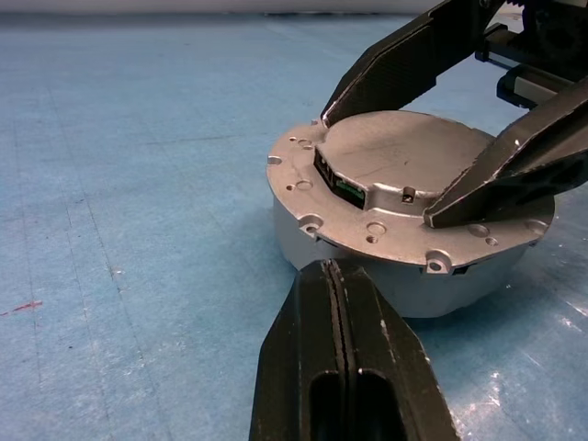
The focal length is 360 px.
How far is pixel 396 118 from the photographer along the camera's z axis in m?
0.132

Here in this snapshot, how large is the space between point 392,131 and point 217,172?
95 millimetres

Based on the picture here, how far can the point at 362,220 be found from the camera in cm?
10.2

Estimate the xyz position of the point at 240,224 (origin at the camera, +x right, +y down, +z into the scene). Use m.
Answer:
(-0.023, 0.001, 0.154)

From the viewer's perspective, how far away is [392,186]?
4.02 inches

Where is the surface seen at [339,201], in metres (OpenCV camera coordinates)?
(0.013, -0.007, 0.109)

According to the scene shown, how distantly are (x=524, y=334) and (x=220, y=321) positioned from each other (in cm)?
10.2

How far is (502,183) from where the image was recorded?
0.307 feet

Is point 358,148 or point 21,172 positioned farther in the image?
point 21,172

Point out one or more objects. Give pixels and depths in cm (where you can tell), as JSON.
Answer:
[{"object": "grey motor housing", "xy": [367, 266]}, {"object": "silvery lid", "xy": [404, 161], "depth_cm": 11.4}]

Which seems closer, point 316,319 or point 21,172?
point 316,319

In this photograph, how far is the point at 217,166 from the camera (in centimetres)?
19.1

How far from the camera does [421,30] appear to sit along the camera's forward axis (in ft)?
0.437

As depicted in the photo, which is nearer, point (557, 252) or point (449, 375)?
point (449, 375)

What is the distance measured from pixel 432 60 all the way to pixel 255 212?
9.6 centimetres

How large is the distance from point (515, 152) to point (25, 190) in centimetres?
18.9

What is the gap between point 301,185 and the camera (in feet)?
0.378

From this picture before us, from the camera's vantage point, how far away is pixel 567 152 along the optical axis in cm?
8.9
